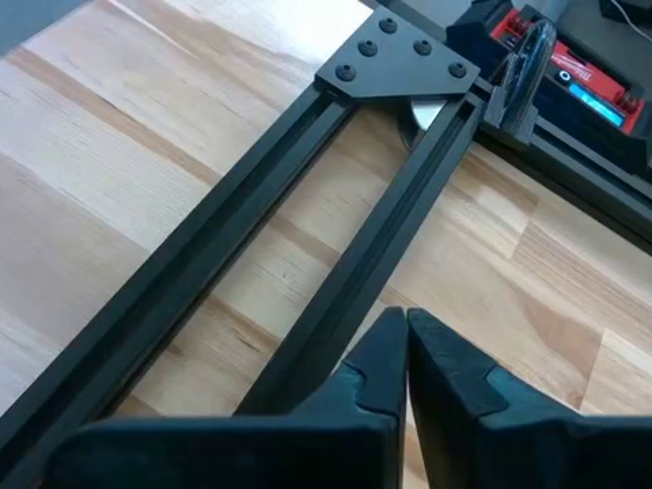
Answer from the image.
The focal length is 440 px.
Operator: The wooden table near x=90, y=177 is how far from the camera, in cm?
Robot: 18.7 centimeters.
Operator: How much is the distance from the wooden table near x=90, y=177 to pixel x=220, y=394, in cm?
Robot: 10.3 centimeters.
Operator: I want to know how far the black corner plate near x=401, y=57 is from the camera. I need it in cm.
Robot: 20.6 centimeters.
